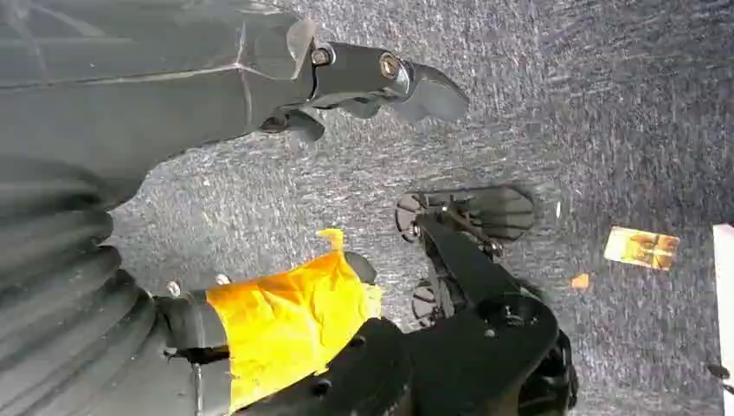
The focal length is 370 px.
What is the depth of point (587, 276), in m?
0.65
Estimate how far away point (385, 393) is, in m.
0.16
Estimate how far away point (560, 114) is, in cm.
59.5
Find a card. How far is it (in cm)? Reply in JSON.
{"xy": [641, 248], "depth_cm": 60.3}
